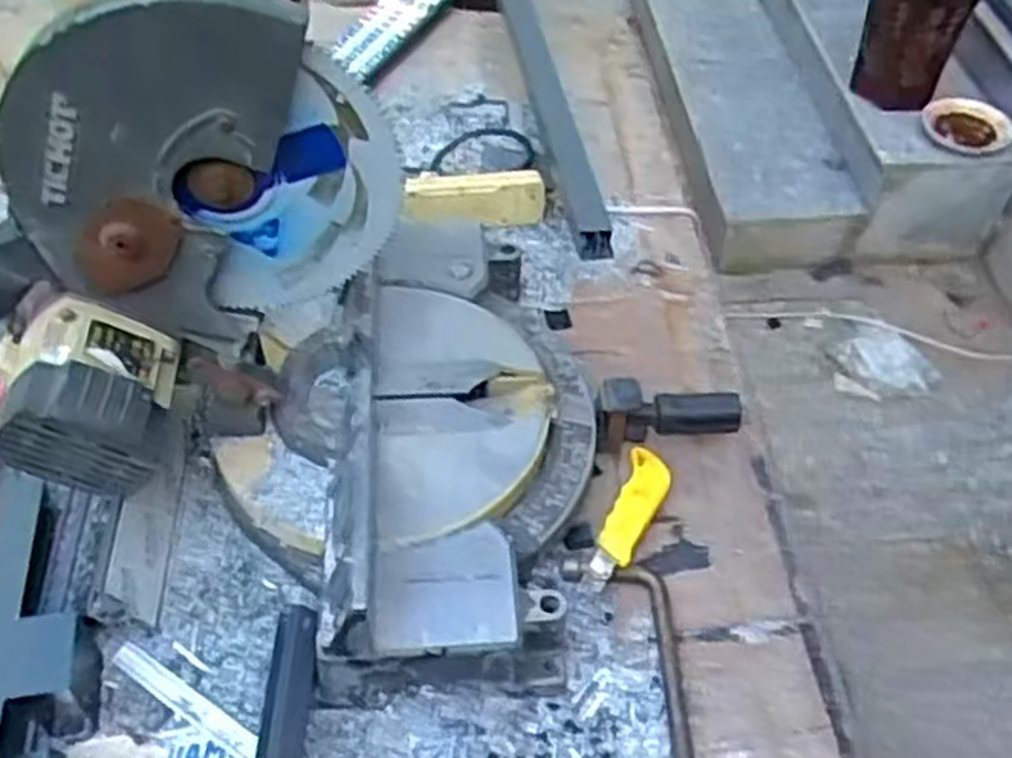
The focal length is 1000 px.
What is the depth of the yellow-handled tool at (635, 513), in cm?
86.0
